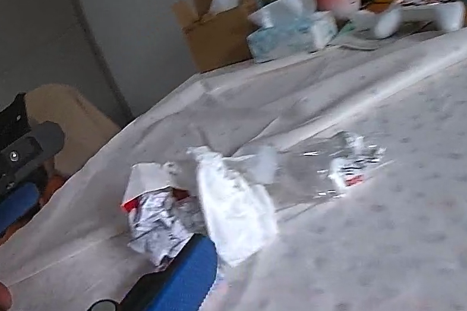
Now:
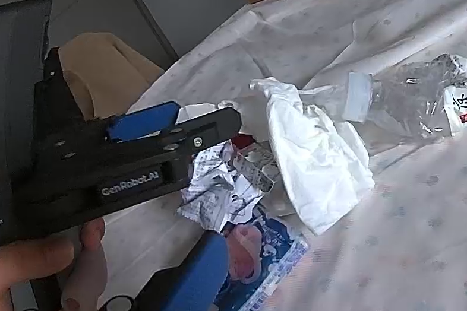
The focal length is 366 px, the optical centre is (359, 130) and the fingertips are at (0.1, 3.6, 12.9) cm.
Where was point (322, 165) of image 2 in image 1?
[238, 216]
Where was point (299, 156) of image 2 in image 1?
[220, 208]
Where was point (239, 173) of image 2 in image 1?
[176, 218]
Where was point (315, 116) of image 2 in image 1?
[234, 178]
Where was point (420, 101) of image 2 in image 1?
[315, 169]
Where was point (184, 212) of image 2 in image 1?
[133, 246]
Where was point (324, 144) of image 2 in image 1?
[240, 200]
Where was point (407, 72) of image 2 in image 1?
[311, 145]
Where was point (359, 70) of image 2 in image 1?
[274, 143]
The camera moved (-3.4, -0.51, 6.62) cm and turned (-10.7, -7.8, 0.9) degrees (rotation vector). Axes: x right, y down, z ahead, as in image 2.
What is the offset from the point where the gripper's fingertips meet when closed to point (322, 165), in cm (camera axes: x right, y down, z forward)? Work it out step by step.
Same point in image 1: (238, 216)
Lens distortion: too large to triangulate
Estimated depth ~ 21.2 cm
Right of the camera = (x - centre x) * depth / focal length = (322 - 359) * 21.2 / 366 = -2.1 cm
Down from the camera = (y - centre y) * depth / focal length = (165 - 130) * 21.2 / 366 = 2.0 cm
Offset = (right, down, depth) - fingertips = (-2.1, 2.0, 21.2) - (0.1, 3.6, 12.9) = (-2.2, -1.6, 8.3) cm
Is that point where the fingertips would close? no
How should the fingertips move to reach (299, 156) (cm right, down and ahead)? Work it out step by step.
Same point in image 1: (220, 208)
Lens distortion: too large to triangulate
Estimated depth ~ 20.6 cm
Right of the camera = (x - centre x) * depth / focal length = (299 - 359) * 20.6 / 366 = -3.4 cm
Down from the camera = (y - centre y) * depth / focal length = (156 - 130) * 20.6 / 366 = 1.5 cm
Offset = (right, down, depth) - fingertips = (-3.4, 1.5, 20.6) - (0.1, 3.6, 12.9) = (-3.5, -2.1, 7.7) cm
Is that point where the fingertips would close? no
